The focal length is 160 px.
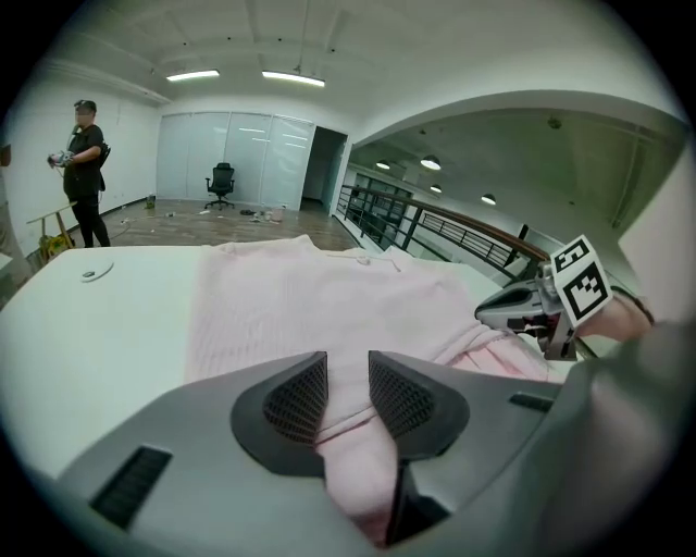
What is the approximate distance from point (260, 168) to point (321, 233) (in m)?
2.791

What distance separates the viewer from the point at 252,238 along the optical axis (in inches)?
81.79

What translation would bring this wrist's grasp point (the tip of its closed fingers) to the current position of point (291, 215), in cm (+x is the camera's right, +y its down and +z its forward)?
(-138.5, -146.0, 362.8)

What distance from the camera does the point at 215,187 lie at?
2906 mm

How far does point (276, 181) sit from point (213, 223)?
2430 millimetres

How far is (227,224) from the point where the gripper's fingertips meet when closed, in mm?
3115

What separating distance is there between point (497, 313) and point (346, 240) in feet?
9.538

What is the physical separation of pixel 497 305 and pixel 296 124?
5278 millimetres

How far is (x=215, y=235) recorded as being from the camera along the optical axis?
1877 mm

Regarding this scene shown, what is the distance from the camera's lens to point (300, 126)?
11.039 ft

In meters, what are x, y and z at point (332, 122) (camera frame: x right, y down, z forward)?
(-0.444, -4.034, 3.435)

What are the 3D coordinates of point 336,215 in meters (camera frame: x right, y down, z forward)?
(-0.365, -1.714, 4.680)

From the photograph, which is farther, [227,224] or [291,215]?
[291,215]

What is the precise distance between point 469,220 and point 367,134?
3.494 m

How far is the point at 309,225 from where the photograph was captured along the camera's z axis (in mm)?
3308

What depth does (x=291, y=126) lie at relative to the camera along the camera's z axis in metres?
3.305

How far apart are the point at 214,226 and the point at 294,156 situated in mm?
2986

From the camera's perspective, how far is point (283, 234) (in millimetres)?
2493

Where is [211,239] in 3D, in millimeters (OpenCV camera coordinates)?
(-1778, -442, 1743)

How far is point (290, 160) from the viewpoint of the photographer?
12.368 ft

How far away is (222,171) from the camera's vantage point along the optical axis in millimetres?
2971
